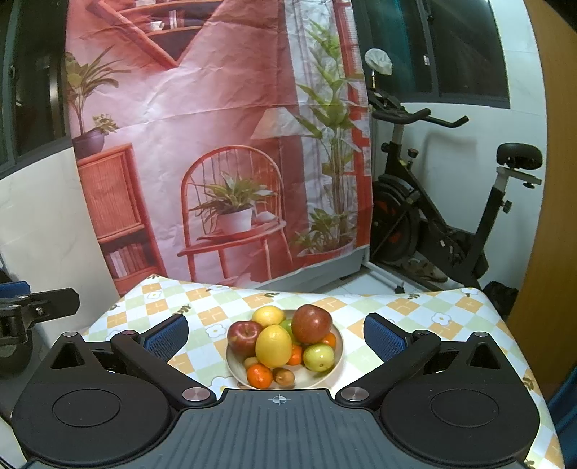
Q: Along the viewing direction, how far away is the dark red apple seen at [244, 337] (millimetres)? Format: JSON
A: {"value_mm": 405}
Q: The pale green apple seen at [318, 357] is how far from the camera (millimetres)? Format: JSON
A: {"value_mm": 374}
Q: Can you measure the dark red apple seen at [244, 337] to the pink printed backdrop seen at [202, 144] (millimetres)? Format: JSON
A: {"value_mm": 711}
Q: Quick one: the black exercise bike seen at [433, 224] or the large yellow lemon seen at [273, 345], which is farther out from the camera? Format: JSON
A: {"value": "black exercise bike"}
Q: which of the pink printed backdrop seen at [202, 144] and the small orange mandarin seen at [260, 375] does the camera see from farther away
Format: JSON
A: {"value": "pink printed backdrop"}
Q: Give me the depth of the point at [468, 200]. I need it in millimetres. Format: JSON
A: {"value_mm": 1101}
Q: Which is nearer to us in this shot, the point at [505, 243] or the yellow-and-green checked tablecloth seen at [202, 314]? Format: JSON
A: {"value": "yellow-and-green checked tablecloth seen at [202, 314]"}
